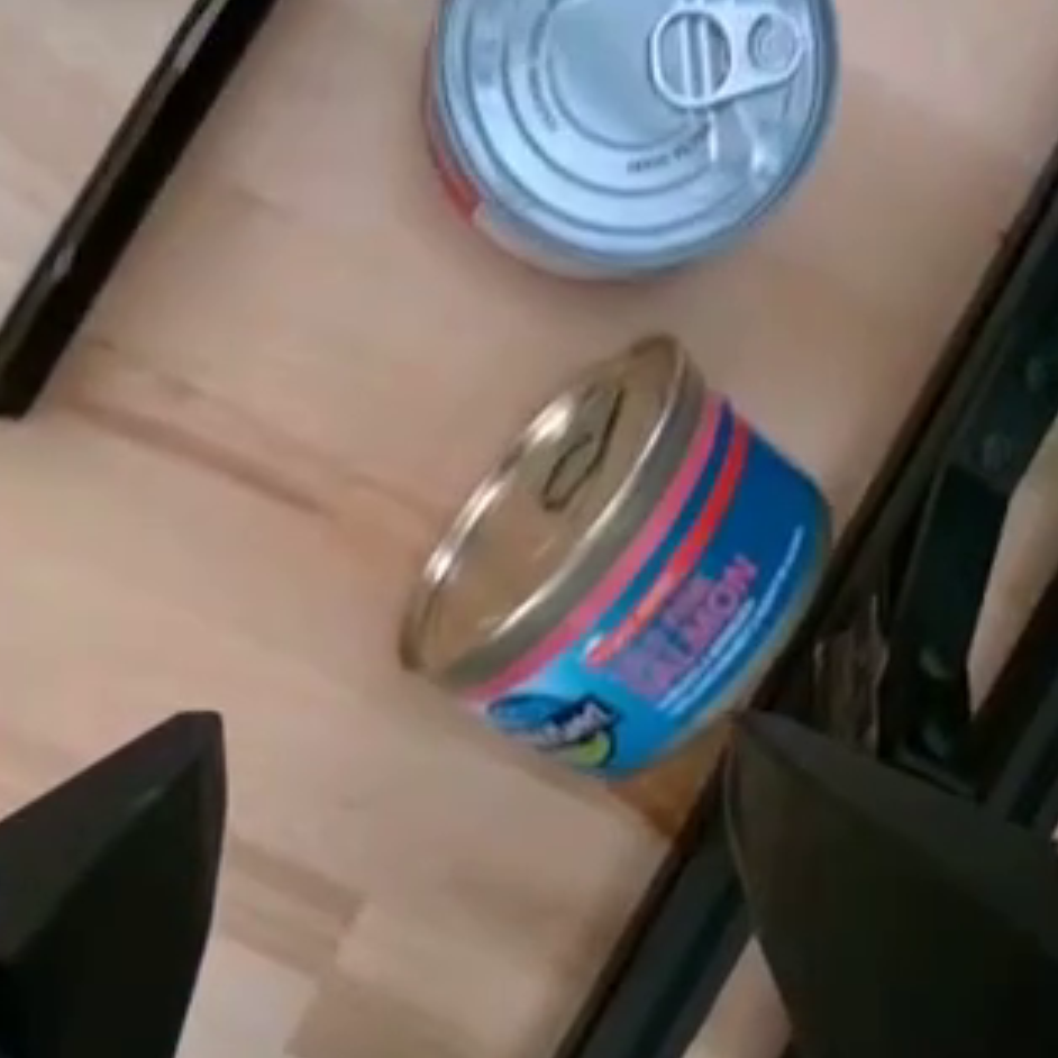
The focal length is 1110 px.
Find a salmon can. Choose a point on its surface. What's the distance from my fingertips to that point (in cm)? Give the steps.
Where the fingertips would meet: at (499, 758), depth ≈ 10.9 cm
Salmon can: at (618, 577), depth ≈ 19.8 cm
Forward = object depth - fingertip depth = 19.8 - 10.9 = 8.9 cm
Right of the fingertips ≈ 3.0 cm
Down from the fingertips ≈ -1.7 cm
Distance = sqrt(forward^2 + right^2 + down^2) = sqrt(8.9^2 + 3.0^2 + (-1.7)^2) = 9.5 cm
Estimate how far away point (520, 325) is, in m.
0.268
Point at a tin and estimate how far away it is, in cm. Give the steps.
Position in the image: (628, 72)
Edges: (426, 117), (830, 117)
Span in pixels = 830 - 426 = 404 px
Physical span ≈ 8.9 cm
Distance = focal length * physical span / span in pixels = 1110 * 8.9 / 404 = 24.5 cm
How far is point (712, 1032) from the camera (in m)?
0.292
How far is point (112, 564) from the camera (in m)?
0.272
